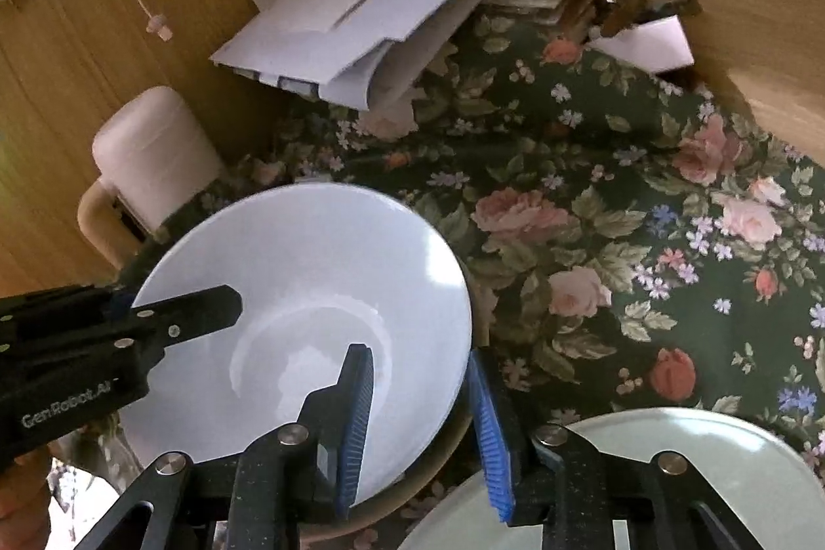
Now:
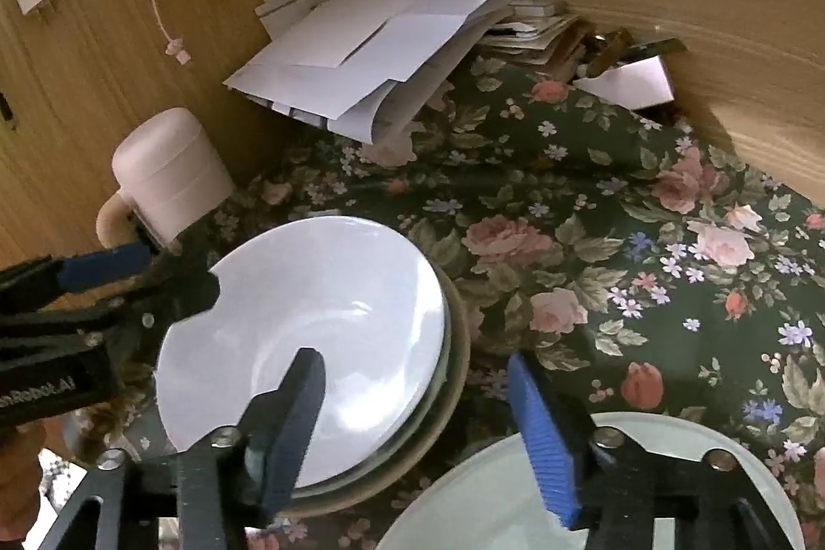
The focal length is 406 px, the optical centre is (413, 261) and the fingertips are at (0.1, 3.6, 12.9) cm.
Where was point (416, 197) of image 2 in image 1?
[419, 170]
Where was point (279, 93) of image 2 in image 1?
[266, 63]
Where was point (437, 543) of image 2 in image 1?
[457, 549]
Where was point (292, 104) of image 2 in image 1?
[280, 72]
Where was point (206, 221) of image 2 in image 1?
[193, 205]
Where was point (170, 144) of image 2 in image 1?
[152, 123]
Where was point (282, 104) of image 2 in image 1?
[270, 74]
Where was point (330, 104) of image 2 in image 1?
[321, 68]
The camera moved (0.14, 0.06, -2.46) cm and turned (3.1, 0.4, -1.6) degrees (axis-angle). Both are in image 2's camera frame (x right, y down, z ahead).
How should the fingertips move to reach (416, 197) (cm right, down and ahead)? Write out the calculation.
Match in image 1: (419, 170)
Lens distortion: small
With the camera's turn undone = (419, 170) rotated by (-3.1, -0.4, 1.6) degrees = (418, 193)
Parallax in y = 193 - 197 = -4 px, too small to triangulate
Depth: about 32.6 cm
Right of the camera = (x - centre x) * depth / focal length = (416 - 413) * 32.6 / 406 = 0.2 cm
Down from the camera = (y - centre y) * depth / focal length = (197 - 261) * 32.6 / 406 = -5.1 cm
Offset = (right, down, depth) - fingertips = (0.2, -5.1, 32.6) - (0.1, 3.6, 12.9) = (0.1, -8.7, 19.7) cm
Between the fingers? no
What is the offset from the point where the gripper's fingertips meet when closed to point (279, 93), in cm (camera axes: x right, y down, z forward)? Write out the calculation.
Match in image 1: (266, 63)
Lens distortion: too large to triangulate
Depth: about 25.4 cm
Right of the camera: about -9.4 cm
Down from the camera: about -11.7 cm
Offset = (right, down, depth) - fingertips = (-9.4, -11.7, 25.4) - (0.1, 3.6, 12.9) = (-9.5, -15.3, 12.5) cm
Between the fingers? no
